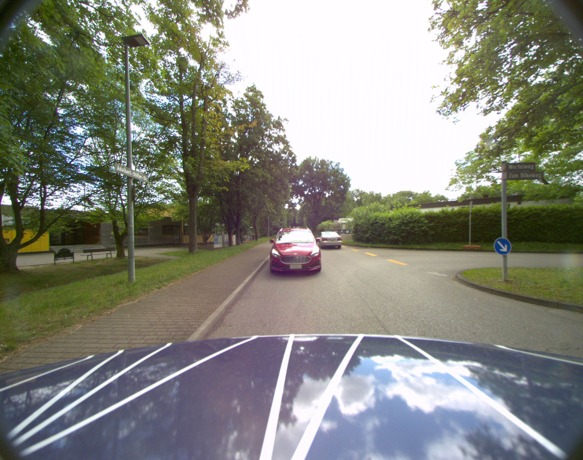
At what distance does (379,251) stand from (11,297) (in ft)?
59.8

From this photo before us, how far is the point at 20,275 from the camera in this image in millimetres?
10027

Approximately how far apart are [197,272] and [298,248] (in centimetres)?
368

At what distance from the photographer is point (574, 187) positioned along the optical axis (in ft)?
48.3

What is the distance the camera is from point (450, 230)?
14.0 metres

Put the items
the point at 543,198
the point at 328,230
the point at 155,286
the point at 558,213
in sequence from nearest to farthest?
the point at 155,286 → the point at 558,213 → the point at 543,198 → the point at 328,230

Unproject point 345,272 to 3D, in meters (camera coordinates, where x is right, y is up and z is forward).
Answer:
(2.04, -1.54, 7.83)

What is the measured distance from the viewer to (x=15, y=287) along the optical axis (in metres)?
8.55

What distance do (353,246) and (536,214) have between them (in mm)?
11240

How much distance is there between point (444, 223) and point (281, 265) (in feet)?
43.7

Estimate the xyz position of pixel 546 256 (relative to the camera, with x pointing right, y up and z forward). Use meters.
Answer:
(13.21, -1.26, 10.67)

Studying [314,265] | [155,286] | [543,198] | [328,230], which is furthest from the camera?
[328,230]

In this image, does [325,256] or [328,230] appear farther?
[328,230]

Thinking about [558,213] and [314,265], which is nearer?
[314,265]

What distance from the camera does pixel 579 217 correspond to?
37.6 feet

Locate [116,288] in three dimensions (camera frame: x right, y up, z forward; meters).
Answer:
(-4.25, -1.36, 4.94)

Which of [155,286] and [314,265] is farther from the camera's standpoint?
[314,265]

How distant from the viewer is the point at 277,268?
22.2ft

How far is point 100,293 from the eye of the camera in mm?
4809

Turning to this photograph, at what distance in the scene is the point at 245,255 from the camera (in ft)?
40.8

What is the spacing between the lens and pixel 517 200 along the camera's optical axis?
1862 centimetres

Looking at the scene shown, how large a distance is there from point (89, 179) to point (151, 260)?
26.3 ft

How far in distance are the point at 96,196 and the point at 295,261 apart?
13.5m
